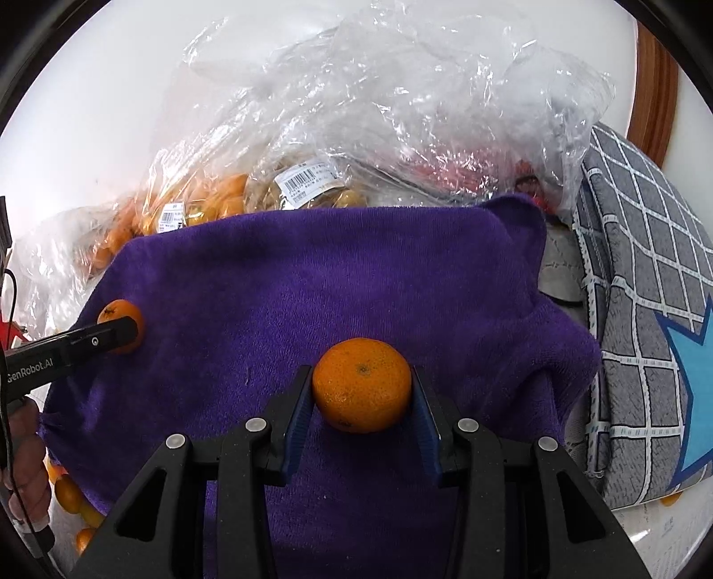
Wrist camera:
the spot at <469, 119> range from camera: 15.1 centimeters
depth of the spot at <360, 369>: 10.4 centimeters
further back: the spot at <367, 98> or the spot at <389, 537>: The spot at <367, 98>
